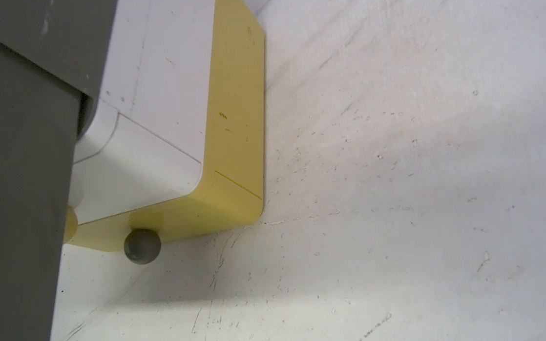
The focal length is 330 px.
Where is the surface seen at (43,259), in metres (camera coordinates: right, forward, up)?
(-0.089, 0.133, -0.033)

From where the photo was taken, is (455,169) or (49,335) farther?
(455,169)

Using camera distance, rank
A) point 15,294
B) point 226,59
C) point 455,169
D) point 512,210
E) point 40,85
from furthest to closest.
point 226,59 > point 455,169 > point 512,210 > point 40,85 > point 15,294

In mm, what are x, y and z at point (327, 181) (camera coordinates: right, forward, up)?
(44, 256, -9)

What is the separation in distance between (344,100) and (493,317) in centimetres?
18.1

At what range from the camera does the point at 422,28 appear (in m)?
0.261

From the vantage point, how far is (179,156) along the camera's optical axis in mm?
211

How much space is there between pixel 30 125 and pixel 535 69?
276 mm

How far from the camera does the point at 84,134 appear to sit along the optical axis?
0.551 feet

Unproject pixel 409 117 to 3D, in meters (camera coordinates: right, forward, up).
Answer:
(0.100, 0.239, 0.035)

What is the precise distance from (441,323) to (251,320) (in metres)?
0.136

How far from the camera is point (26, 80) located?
147 mm

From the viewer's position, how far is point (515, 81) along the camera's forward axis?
0.209 meters

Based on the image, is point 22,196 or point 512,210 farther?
point 512,210

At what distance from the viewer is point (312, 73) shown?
1.000 feet

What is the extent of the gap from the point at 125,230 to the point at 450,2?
309 millimetres

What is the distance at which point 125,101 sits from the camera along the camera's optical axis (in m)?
0.185

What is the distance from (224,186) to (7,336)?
5.67 inches

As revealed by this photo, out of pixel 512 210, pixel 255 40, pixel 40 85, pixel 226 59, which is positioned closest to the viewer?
pixel 40 85

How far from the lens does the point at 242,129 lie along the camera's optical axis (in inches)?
10.97

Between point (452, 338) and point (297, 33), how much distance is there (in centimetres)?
27.7

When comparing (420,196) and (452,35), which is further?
(452,35)

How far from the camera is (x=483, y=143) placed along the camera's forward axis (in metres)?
0.205
